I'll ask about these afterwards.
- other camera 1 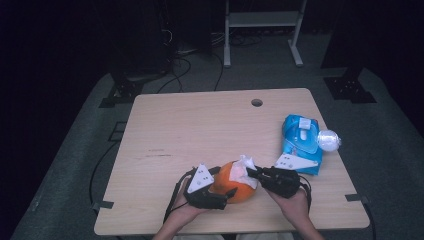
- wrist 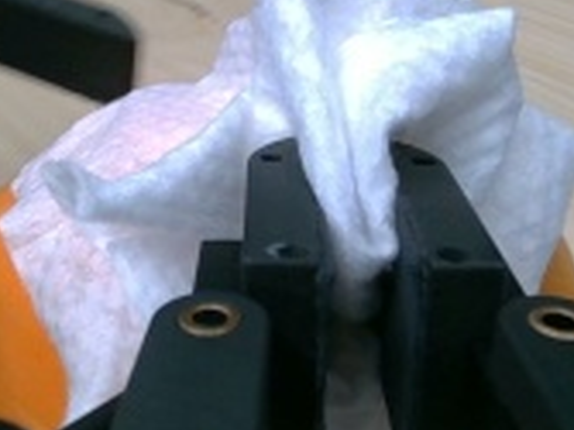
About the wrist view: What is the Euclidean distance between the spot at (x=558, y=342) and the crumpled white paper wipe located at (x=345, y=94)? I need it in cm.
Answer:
4.4
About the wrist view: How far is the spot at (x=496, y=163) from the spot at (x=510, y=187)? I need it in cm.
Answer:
1.0
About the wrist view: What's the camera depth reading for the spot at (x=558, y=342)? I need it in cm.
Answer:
6.6
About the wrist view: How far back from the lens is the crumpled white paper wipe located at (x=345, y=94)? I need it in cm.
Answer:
9.7
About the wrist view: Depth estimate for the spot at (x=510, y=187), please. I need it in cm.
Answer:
11.9
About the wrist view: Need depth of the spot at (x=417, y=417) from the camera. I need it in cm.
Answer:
7.9
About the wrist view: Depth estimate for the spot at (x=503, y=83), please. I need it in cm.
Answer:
10.4
